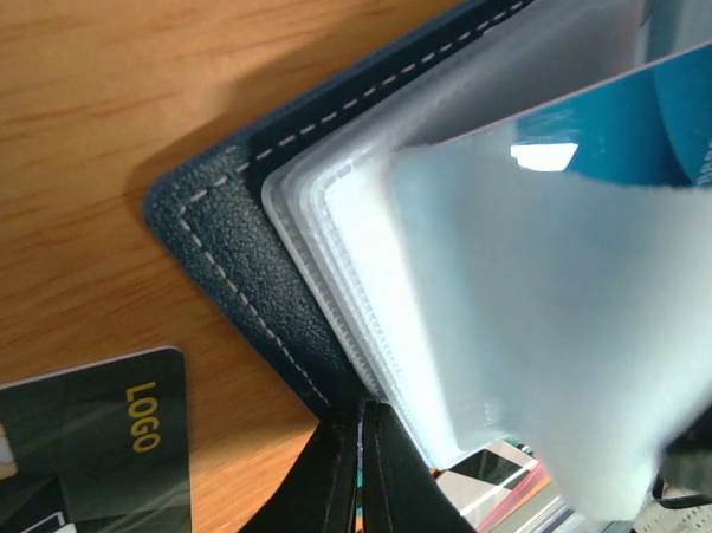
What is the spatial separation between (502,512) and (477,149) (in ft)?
0.778

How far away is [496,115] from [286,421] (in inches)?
2.63

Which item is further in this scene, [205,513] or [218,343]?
[205,513]

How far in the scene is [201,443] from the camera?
0.265 feet

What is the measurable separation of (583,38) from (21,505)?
0.102m

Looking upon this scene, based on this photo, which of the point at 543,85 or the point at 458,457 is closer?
the point at 543,85

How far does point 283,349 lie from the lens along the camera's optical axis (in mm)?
75

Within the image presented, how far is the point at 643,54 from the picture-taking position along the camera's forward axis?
0.228 feet

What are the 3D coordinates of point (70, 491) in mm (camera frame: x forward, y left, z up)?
(70, 43, -34)

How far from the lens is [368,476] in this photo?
74mm

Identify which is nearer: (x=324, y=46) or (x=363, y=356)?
(x=324, y=46)

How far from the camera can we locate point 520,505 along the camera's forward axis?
0.843 ft

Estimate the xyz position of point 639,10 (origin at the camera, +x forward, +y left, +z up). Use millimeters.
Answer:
(65, -40, 36)

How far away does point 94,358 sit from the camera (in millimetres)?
60

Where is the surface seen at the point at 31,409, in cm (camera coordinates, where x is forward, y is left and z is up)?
(5.9, 4.1, -1.8)

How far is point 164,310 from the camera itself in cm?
6.2

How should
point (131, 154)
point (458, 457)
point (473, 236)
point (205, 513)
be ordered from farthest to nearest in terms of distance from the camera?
point (458, 457) > point (205, 513) > point (473, 236) > point (131, 154)

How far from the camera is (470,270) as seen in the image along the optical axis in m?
0.074

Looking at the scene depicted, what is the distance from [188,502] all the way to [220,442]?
0.051 feet

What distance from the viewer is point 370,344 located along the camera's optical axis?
0.248 ft

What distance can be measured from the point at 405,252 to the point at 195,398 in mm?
41

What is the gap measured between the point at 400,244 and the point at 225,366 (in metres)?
0.034

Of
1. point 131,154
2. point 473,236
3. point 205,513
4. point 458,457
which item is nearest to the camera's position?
point 131,154
